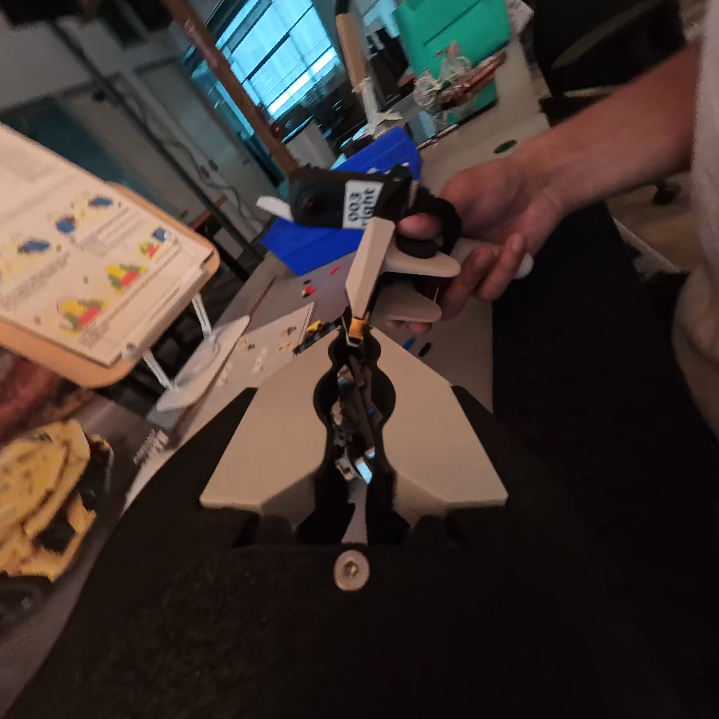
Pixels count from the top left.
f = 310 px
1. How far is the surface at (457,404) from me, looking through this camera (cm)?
The distance between the lens and the surface at (457,404) is 8.8 cm.
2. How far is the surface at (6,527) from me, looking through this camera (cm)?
The distance between the lens and the surface at (6,527) is 31.5 cm.
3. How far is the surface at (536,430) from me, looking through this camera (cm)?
The distance between the lens and the surface at (536,430) is 18.7 cm.
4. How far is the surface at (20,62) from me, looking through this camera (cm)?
The distance between the lens and the surface at (20,62) is 300.2 cm.
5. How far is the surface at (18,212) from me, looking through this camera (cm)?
The distance between the lens and the surface at (18,212) is 45.5 cm.
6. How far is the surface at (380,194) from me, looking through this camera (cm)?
The distance between the lens and the surface at (380,194) is 18.2 cm.
